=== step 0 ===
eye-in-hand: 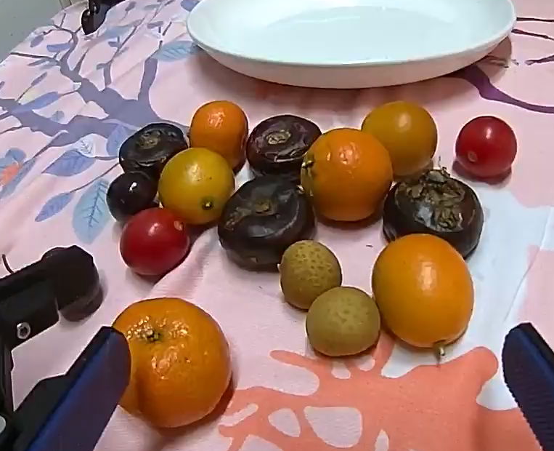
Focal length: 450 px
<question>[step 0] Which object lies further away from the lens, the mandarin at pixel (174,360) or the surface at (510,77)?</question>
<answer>The surface at (510,77).</answer>
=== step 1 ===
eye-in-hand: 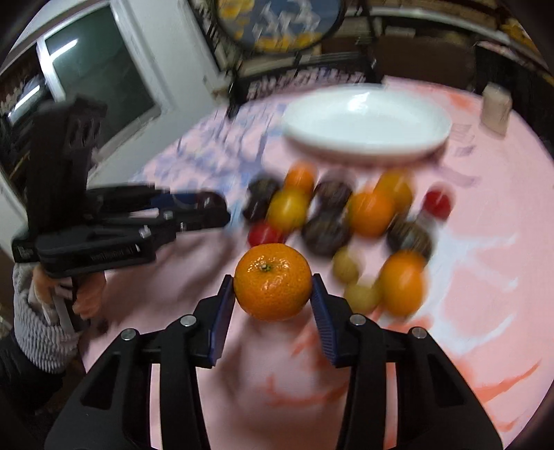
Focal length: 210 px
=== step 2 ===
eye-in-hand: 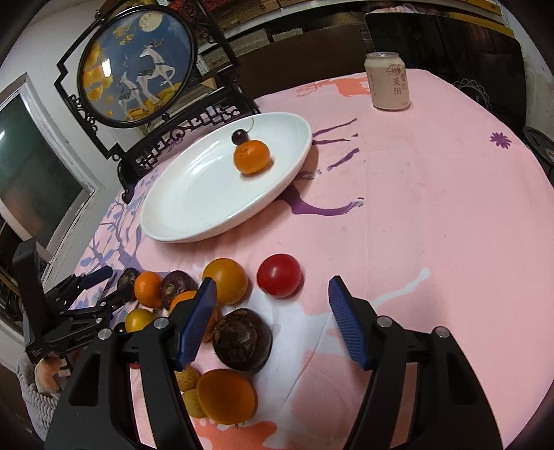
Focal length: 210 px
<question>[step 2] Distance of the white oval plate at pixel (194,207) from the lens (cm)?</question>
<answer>26.5cm.</answer>
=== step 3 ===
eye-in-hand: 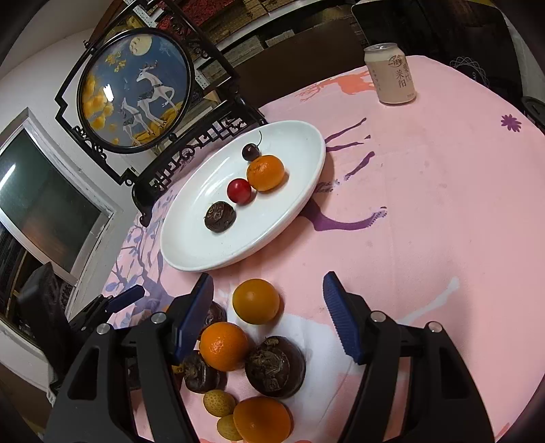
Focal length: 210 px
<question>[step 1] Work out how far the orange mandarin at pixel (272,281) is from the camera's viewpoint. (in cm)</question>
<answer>9.5cm.</answer>
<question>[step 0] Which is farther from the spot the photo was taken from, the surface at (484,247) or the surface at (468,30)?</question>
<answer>The surface at (468,30).</answer>
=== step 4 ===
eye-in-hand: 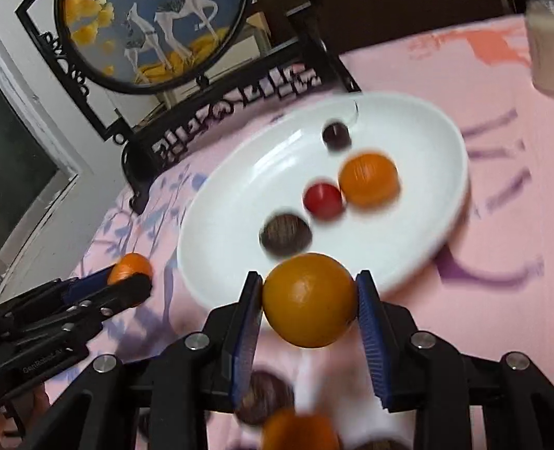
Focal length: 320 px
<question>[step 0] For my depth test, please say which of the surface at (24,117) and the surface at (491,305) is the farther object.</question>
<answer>The surface at (24,117).</answer>
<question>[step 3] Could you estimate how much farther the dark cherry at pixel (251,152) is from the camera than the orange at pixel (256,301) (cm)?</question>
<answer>16.2cm.</answer>
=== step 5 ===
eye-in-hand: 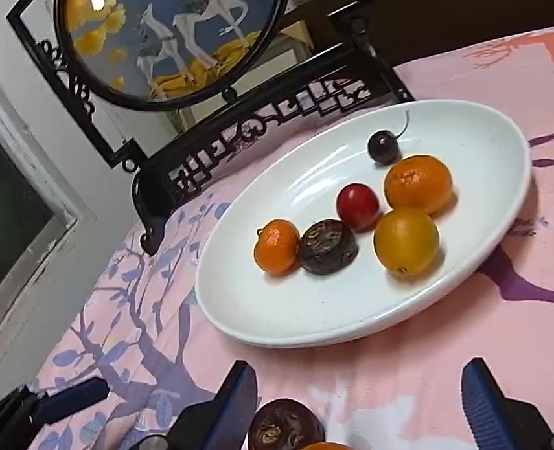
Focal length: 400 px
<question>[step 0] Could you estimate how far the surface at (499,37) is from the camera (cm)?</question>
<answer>23.8cm.</answer>
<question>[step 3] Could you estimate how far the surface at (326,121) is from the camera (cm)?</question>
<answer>29.1cm.</answer>
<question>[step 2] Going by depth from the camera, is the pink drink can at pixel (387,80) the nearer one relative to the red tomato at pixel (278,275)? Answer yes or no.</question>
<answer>No.</answer>
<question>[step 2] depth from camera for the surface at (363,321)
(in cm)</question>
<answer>7.6cm.</answer>
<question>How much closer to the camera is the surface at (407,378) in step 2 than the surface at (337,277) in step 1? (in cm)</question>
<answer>5.4cm.</answer>
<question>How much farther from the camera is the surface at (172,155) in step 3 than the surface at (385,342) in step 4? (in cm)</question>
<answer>37.0cm.</answer>
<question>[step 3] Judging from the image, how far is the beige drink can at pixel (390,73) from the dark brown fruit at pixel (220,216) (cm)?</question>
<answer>29.5cm.</answer>
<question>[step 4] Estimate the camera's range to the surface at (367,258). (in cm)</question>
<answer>21.0cm.</answer>
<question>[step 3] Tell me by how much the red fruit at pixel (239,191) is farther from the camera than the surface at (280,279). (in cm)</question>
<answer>7.3cm.</answer>
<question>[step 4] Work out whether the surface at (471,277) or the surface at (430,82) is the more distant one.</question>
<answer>The surface at (430,82).</answer>
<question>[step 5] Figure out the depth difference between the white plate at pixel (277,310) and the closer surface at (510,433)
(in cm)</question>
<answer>19.1cm.</answer>
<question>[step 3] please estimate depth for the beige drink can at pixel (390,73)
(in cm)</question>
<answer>19.2cm.</answer>
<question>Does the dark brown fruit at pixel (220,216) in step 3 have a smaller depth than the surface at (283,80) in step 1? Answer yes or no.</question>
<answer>Yes.</answer>
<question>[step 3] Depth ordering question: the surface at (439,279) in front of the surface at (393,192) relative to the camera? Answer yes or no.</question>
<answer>Yes.</answer>
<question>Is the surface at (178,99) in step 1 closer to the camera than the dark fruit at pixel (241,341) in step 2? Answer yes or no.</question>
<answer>No.</answer>
